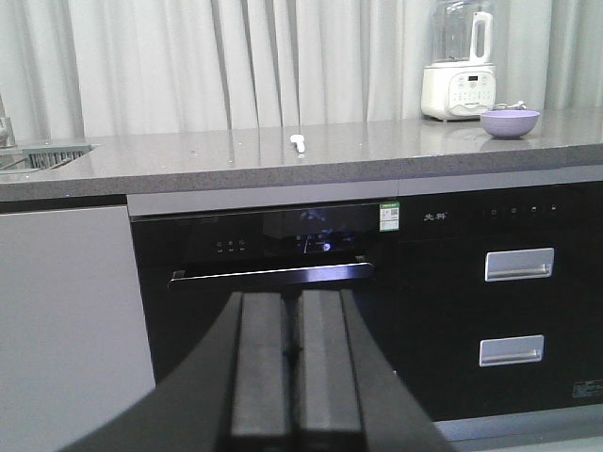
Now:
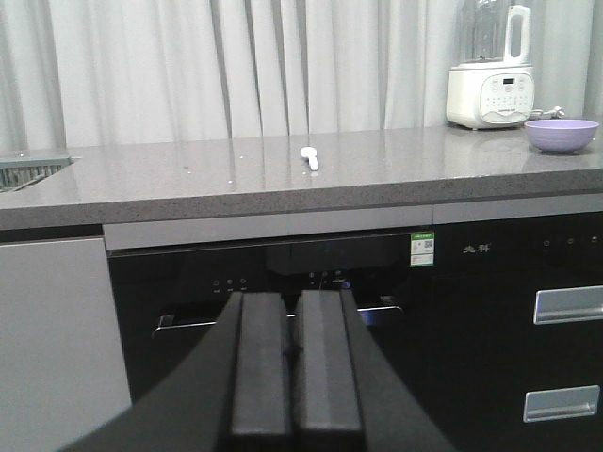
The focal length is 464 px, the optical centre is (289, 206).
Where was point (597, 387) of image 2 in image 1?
[542, 336]
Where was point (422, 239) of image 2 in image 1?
[389, 208]
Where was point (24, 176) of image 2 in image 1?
[50, 161]
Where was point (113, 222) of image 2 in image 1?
[135, 193]
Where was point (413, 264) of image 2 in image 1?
[381, 229]
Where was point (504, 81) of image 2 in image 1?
[469, 78]
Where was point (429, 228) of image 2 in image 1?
[395, 199]
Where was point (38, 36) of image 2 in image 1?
[59, 38]
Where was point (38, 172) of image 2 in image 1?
[62, 158]
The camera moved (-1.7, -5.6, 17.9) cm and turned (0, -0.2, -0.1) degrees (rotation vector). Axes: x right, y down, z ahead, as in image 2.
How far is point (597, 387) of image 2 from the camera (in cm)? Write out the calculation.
In image 1: (542, 336)
Lens distortion: small
With the camera's turn undone = (542, 336) rotated by (0, 0.2, 0.1) degrees = (544, 337)
Shift in x = 544 - 597 = -53 px
Pixels from centre = 544 - 289 = 255 px
Depth = (focal length × move right - pixels from centre × move ahead) / shift = (464 × (-1.7) - 255 × 17.9) / (-53) = (-788.8 - 4564.5) / (-53) = -5353.3 / (-53) = 101.0 cm
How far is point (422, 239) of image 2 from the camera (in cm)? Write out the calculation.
In image 1: (389, 208)
Lens distortion: small
With the camera's turn undone = (389, 208) rotated by (0, 0.2, 0.1) degrees = (391, 208)
Shift in x = 391 - 422 = -31 px
Pixels from centre = 391 - 289 = 102 px
Depth = (focal length × move right - pixels from centre × move ahead) / shift = (464 × (-1.7) - 102 × 17.9) / (-31) = (-788.8 - 1825.8) / (-31) = -2614.6 / (-31) = 84.3 cm
